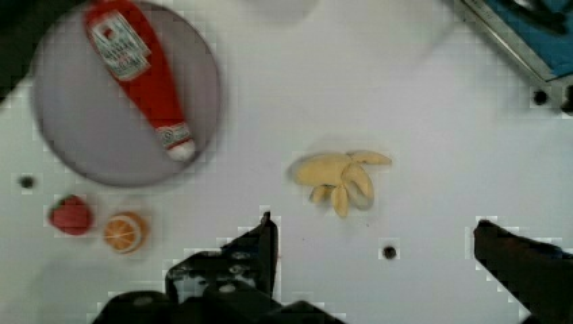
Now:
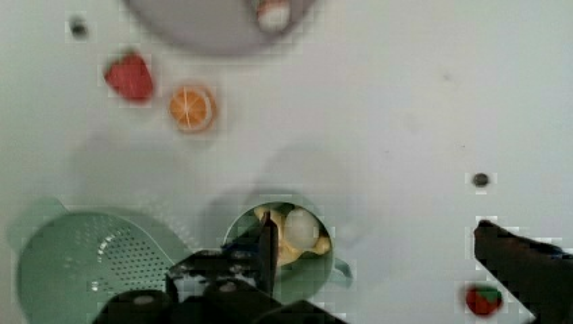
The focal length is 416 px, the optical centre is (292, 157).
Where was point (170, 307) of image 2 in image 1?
on the gripper
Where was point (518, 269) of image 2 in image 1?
on the gripper
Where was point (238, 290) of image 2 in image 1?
on the gripper
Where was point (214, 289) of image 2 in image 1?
on the gripper
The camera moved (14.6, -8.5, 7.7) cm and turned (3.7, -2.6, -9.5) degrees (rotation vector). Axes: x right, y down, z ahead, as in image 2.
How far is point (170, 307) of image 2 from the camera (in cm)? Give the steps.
Match in image 1: it moves with the camera, so can't triangulate
Estimated depth ≈ 9.4 cm
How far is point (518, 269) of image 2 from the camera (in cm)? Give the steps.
Match in image 1: it moves with the camera, so can't triangulate
Estimated depth ≈ 14.0 cm
